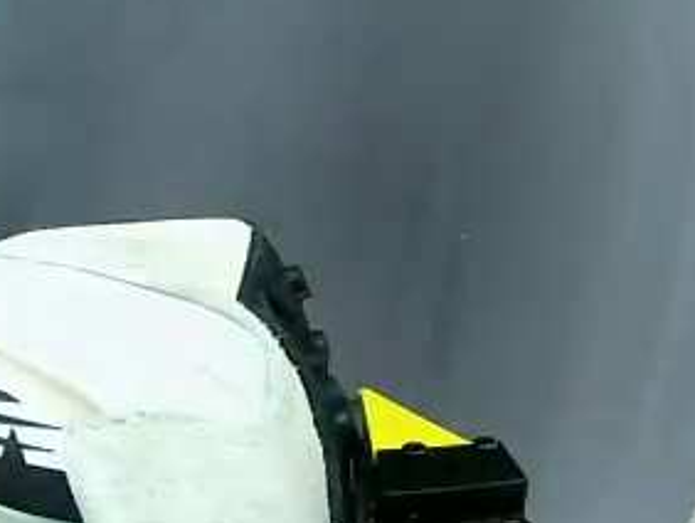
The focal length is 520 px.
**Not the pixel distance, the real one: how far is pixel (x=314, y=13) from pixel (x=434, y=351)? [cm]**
Just about 25.7 centimetres.

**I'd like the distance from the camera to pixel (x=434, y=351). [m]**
Estimated at 0.376 metres.

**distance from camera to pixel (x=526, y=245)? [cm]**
I'd estimate 36.7 centimetres.

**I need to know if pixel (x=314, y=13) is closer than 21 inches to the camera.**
Yep

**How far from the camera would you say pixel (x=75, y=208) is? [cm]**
34.6 centimetres, roughly.

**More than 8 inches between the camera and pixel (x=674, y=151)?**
Yep

